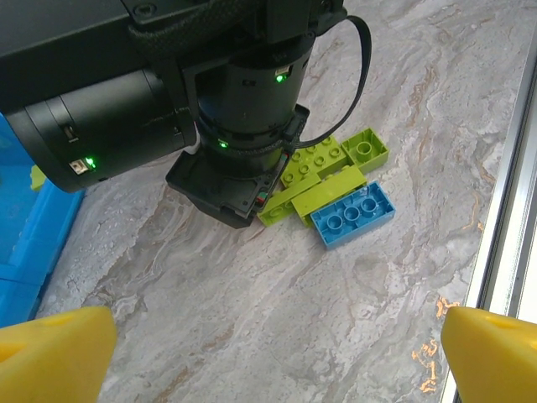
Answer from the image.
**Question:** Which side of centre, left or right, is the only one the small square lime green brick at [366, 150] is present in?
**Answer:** right

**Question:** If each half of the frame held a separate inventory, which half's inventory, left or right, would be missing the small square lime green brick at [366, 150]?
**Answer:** left

